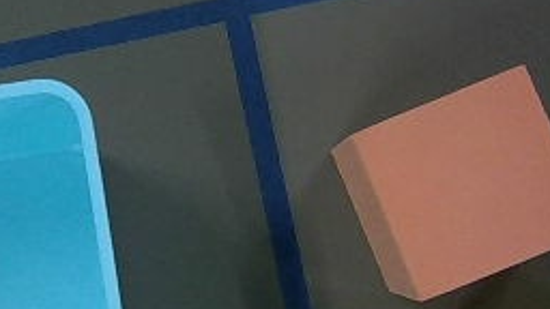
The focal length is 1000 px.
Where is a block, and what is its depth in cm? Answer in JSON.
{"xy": [460, 187], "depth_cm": 33.7}
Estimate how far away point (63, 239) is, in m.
0.40
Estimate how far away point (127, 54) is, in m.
0.40
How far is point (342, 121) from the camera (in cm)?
39.7
